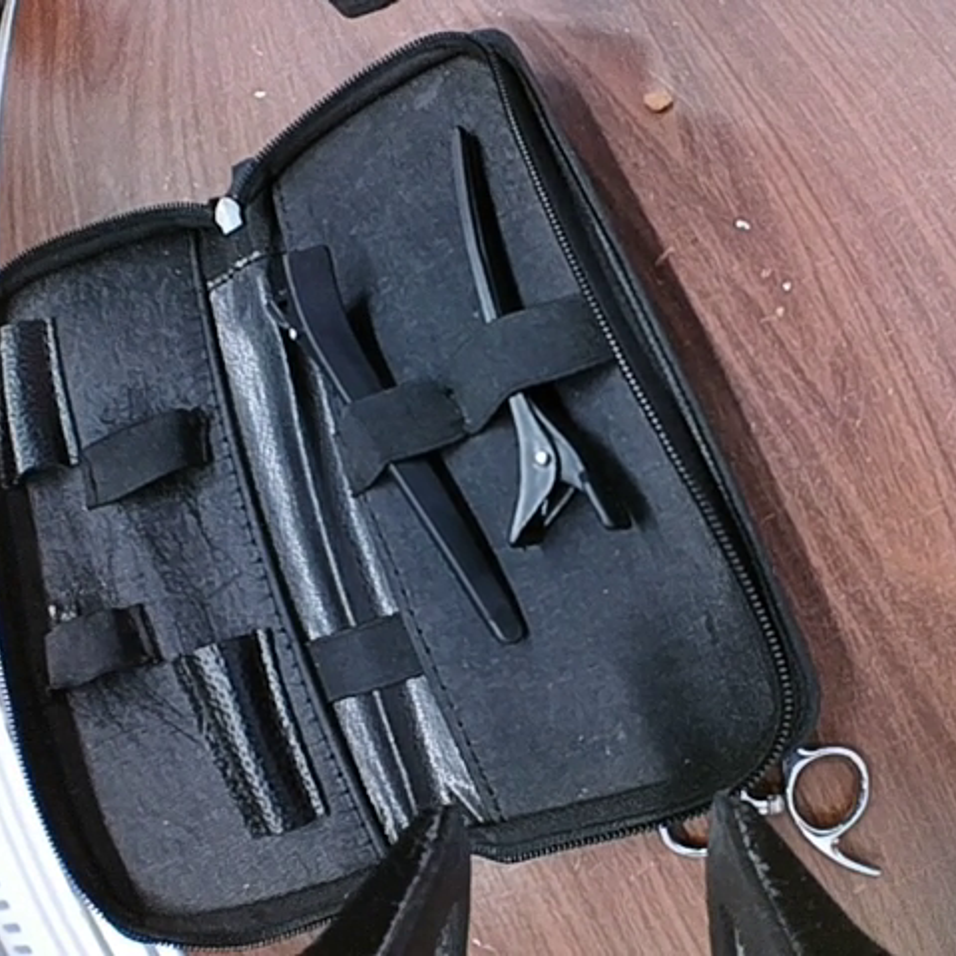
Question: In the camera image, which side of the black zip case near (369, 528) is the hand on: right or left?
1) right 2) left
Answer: 1

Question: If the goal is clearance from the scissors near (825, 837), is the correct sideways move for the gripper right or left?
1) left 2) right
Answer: 1

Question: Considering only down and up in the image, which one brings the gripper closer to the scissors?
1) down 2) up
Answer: 1

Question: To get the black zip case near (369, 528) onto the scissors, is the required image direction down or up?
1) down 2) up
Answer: 1

